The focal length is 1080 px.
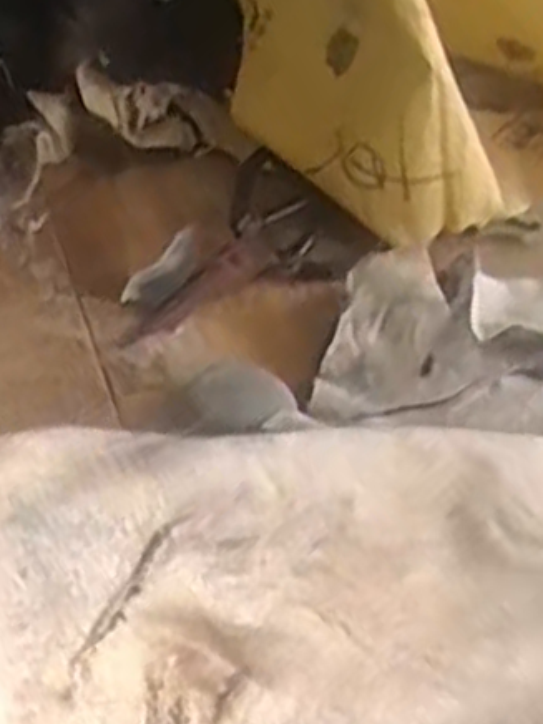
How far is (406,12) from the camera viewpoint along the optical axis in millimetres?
625

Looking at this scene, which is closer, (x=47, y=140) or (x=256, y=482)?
(x=256, y=482)

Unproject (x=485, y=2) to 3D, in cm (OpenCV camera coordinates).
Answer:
(13.4, -22.5, 68.3)

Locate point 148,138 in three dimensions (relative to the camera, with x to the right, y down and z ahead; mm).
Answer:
(-88, -160, 769)

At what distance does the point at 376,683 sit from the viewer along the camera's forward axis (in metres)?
0.448

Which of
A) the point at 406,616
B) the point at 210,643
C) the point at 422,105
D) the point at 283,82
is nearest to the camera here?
the point at 210,643

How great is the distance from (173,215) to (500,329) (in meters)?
0.231

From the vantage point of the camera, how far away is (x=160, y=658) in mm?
397

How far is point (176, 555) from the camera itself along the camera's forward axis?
38.5cm

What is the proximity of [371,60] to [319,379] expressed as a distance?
20.2cm

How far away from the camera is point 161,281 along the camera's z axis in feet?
2.131

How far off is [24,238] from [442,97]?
28.2 cm

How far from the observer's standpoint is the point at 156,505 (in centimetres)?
38.6

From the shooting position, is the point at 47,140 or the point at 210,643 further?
the point at 47,140

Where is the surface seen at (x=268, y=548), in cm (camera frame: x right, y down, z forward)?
(-0.1, 7.1, 41.4)

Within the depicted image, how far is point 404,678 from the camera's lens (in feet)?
1.487

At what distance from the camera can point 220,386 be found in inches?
23.65

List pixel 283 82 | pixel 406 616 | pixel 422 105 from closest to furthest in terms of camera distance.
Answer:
pixel 406 616
pixel 422 105
pixel 283 82

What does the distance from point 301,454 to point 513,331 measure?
0.240 metres

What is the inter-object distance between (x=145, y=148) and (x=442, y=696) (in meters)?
0.456

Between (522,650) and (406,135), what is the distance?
319 millimetres

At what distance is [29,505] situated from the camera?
0.366m

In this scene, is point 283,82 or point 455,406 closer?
point 455,406
